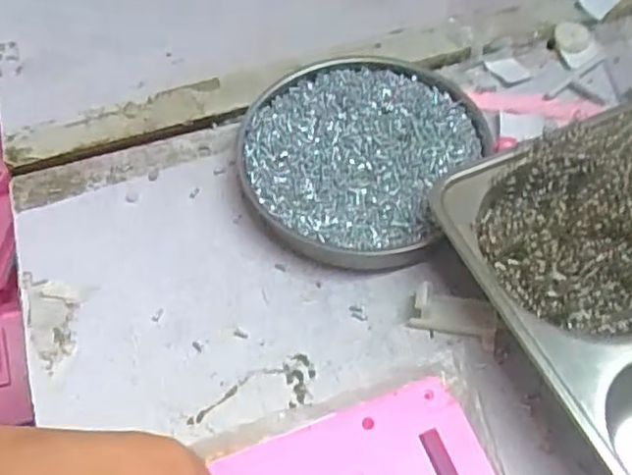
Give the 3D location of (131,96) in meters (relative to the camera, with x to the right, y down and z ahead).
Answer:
(-0.115, -0.088, 0.413)

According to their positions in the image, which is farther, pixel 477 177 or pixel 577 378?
pixel 477 177

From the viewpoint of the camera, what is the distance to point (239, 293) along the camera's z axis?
0.337 metres

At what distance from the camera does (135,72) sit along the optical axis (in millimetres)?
422

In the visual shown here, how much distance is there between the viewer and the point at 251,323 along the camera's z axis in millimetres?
328

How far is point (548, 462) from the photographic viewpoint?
0.949 feet

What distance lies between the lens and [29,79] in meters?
0.417

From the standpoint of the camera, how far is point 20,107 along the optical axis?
398mm

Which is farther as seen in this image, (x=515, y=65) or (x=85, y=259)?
(x=515, y=65)

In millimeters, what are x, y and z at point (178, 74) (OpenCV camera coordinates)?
(-89, -105, 425)

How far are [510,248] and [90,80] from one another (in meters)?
0.278

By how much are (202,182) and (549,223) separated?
190 millimetres

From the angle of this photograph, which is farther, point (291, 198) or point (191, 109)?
point (191, 109)

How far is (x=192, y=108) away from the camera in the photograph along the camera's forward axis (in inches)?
15.73

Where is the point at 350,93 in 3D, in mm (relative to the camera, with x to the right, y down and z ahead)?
(20, -84, 386)

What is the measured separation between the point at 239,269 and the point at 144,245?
5.5cm

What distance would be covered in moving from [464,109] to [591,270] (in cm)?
12.2

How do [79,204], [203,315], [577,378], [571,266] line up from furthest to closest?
1. [79,204]
2. [203,315]
3. [571,266]
4. [577,378]

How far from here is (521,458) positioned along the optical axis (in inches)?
11.50

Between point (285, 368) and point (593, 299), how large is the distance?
0.144 metres

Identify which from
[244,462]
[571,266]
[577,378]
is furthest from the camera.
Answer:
[571,266]

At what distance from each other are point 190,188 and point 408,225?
0.127 meters

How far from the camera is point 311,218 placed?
344 millimetres
